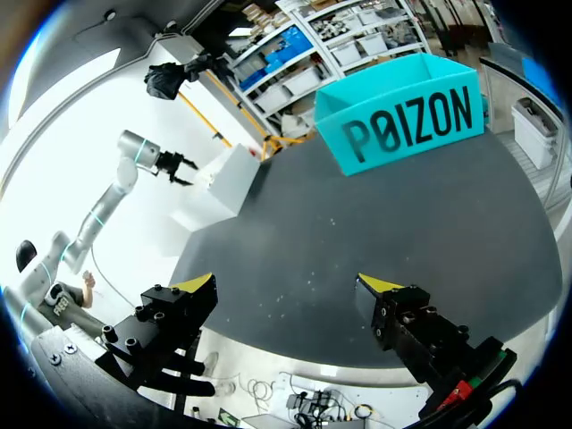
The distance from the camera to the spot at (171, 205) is 154.6 centimetres.
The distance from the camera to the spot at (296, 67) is 191.4 centimetres.
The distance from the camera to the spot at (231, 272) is 47.5 centimetres.
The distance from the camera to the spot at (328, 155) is 53.6 centimetres.
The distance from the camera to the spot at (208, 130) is 197.6 centimetres.
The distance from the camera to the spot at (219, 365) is 107.7 centimetres.
